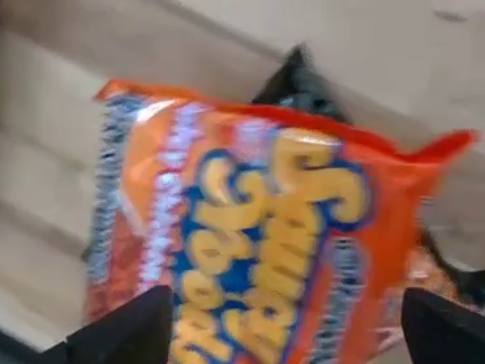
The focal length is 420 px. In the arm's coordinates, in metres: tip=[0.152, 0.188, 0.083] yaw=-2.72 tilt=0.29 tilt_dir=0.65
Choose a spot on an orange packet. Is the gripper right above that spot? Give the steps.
Orange packet: pixel (261, 292)
Where the gripper would land: (300, 274)
Offset right in the picture ~ -0.011 m
Offset up in the picture ~ -0.008 m
Picture right, in the arm's axes = (cos(yaw), sin(yaw)) = (cos(-2.72), sin(-2.72)) = (-0.912, -0.409)
Picture up, in the arm's axes = (-sin(yaw), cos(yaw)) = (0.409, -0.912)
Move = offset right * picture right + offset up * picture up = -0.011 * (-0.912, -0.409) + (-0.008) * (0.409, -0.912) = (0.007, 0.012) m
New position = tip + move = (0.152, 0.188) + (0.007, 0.012) = (0.159, 0.200) m
Length of the move = sqrt(0.007**2 + 0.012**2) = 0.014 m
Lined up (within 0.02 m)? 0.014 < 0.02, so yes
